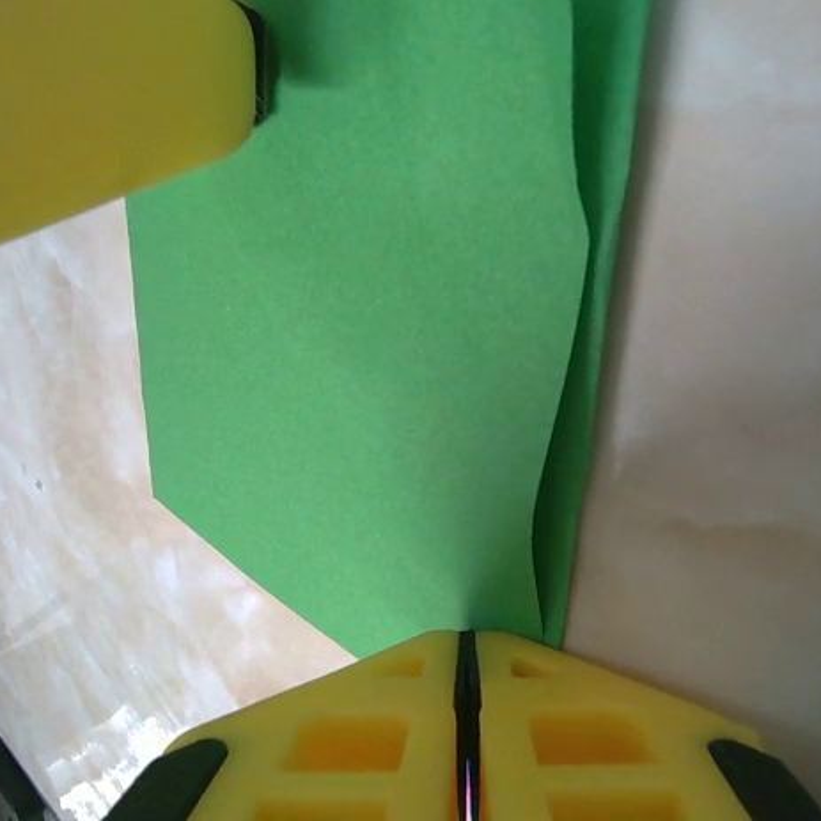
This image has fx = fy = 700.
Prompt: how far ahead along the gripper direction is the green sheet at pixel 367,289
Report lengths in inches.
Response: About 0.7 in, forward only.

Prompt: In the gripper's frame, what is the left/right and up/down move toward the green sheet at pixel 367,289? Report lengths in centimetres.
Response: Move the gripper 1.3 cm left and 4.7 cm up.

